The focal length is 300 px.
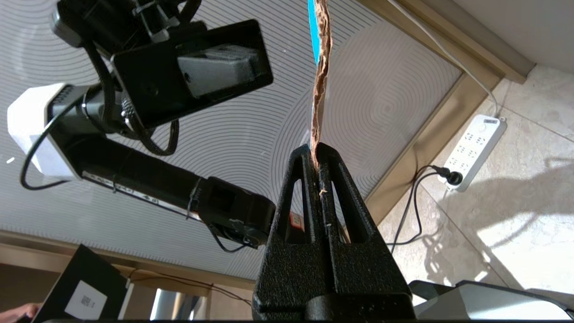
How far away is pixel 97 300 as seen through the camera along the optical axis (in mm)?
839

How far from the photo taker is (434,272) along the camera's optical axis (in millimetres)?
879

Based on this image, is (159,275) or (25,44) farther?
(159,275)

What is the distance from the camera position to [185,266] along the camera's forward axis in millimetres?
1136

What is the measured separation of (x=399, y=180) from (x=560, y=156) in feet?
1.524

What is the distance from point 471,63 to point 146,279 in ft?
4.219

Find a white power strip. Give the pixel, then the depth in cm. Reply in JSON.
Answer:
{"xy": [473, 144], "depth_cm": 87.4}

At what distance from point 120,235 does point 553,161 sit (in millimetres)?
1278

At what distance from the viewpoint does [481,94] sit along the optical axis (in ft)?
3.003

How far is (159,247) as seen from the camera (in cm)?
106.7

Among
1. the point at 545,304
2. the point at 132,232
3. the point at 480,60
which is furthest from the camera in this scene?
the point at 132,232

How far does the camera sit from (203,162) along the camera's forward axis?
93.0cm

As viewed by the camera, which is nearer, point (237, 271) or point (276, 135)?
point (276, 135)

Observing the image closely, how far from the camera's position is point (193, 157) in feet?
3.007

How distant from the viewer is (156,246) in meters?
1.063

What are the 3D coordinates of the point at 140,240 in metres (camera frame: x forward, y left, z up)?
(1.043, 0.518, -0.278)

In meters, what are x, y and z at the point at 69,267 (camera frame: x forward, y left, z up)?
(0.822, 0.606, -0.295)

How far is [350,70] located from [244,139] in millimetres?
370
